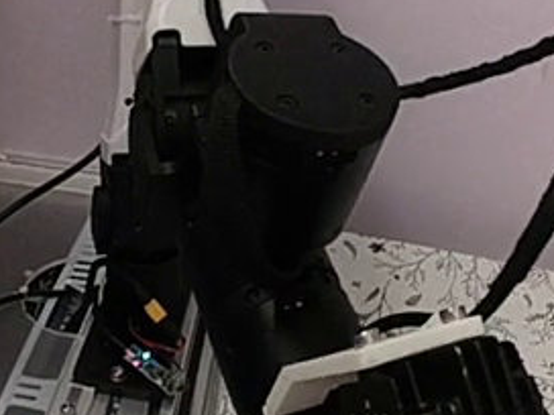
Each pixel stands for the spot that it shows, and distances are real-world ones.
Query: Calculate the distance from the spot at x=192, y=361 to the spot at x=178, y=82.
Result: Best guess: 29 centimeters.
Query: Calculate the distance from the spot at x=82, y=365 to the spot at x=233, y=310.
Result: Best guess: 29 centimeters.
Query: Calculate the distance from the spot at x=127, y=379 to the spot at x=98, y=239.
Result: Best guess: 10 centimeters.
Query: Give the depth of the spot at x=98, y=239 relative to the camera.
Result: The camera is 50 centimeters from the spot at x=98, y=239.
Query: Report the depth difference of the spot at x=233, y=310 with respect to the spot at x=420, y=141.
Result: My estimate is -46 centimeters.
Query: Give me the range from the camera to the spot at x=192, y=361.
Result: Somewhere near 53 centimeters.
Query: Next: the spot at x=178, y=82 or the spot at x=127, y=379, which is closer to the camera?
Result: Closer: the spot at x=178, y=82
